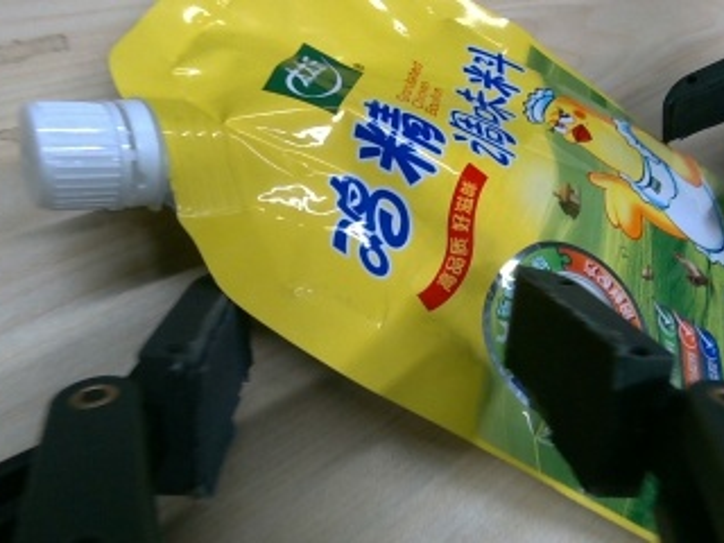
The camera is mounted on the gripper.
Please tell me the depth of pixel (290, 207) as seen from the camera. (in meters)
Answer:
0.108 meters
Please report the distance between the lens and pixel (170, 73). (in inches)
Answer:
4.6 inches
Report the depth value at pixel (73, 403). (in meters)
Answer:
0.059 meters
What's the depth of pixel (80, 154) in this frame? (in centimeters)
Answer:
9.0 centimeters
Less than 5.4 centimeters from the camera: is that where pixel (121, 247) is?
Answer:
no
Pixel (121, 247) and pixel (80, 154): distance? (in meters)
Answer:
0.027 meters
